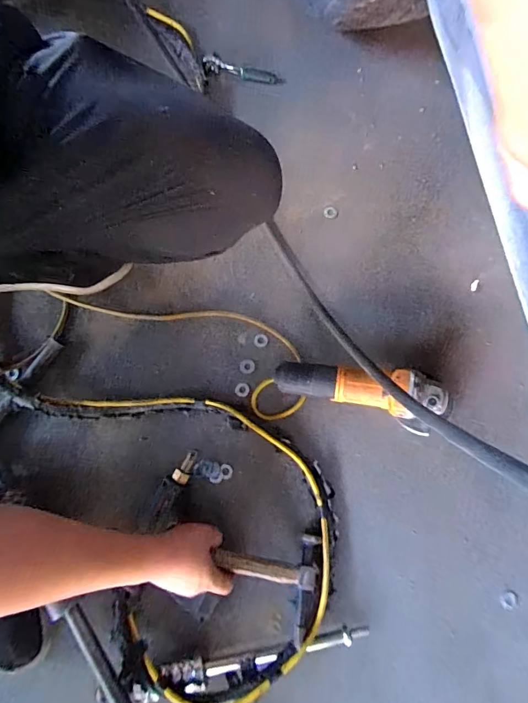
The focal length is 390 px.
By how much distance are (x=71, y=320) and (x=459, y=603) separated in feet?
2.584

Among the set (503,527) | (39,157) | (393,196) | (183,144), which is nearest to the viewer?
(39,157)

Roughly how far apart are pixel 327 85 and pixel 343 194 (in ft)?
0.807

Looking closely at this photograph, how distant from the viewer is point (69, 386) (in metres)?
0.664

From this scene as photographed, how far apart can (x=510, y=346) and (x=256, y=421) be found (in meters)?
0.458

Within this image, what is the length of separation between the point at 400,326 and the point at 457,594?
429 mm

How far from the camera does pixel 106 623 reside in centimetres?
57.6

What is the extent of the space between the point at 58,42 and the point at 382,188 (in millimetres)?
565

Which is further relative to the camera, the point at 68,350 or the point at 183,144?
the point at 68,350

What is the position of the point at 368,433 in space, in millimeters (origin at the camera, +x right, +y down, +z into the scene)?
(175, 136, 656)

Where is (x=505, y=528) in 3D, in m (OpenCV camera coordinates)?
(0.378, 0.276, 0.625)

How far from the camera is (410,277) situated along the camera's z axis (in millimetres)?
707

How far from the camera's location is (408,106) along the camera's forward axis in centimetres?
75.8

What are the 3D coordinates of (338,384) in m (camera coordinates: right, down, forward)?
(0.116, 0.051, 0.611)

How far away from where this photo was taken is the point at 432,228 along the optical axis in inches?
28.49

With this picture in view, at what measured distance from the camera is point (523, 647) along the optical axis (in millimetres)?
608

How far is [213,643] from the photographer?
603mm

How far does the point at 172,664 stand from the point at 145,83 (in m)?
0.747

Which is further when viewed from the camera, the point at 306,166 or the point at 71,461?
the point at 306,166

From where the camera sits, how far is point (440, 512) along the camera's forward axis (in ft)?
2.123

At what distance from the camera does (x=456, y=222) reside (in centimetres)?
72.2

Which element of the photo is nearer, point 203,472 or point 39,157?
point 39,157

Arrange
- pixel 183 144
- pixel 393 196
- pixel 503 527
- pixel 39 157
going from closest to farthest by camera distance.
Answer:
pixel 39 157, pixel 183 144, pixel 503 527, pixel 393 196
